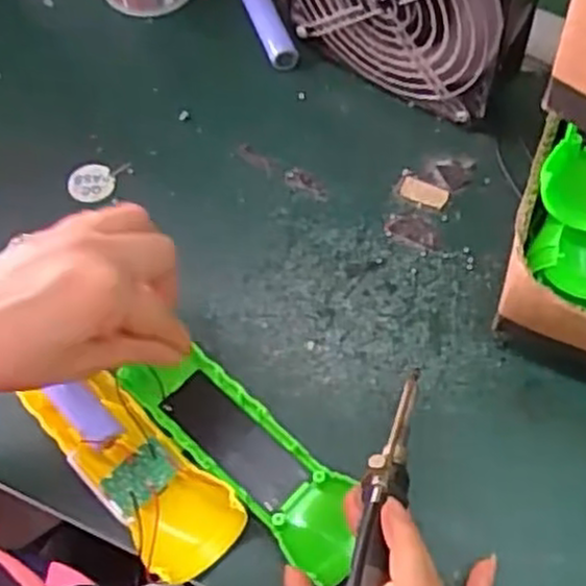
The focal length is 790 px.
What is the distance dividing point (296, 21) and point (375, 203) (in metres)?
0.139

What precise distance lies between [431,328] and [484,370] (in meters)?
0.040

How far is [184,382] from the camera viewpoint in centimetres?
45.2

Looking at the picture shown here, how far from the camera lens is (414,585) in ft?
1.045

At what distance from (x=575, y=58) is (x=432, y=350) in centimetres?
18.5

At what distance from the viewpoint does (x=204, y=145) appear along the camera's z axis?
0.535 metres

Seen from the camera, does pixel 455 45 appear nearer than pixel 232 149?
Yes

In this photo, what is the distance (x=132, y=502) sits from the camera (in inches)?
15.97

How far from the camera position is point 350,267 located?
0.482m

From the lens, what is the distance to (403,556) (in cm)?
32.5

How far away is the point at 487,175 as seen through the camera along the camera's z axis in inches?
19.82

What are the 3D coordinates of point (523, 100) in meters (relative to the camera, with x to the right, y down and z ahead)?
(0.154, -0.128, 0.516)

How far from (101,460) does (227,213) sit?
6.71 inches

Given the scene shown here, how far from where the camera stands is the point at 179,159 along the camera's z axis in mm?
535

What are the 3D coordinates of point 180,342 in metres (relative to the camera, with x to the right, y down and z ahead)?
(-0.054, 0.025, 0.411)

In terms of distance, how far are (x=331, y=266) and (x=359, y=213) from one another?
0.133ft

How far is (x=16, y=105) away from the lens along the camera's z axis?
664 mm

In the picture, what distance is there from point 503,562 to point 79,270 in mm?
257

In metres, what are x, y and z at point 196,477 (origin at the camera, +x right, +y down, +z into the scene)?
(-0.047, 0.094, 0.411)
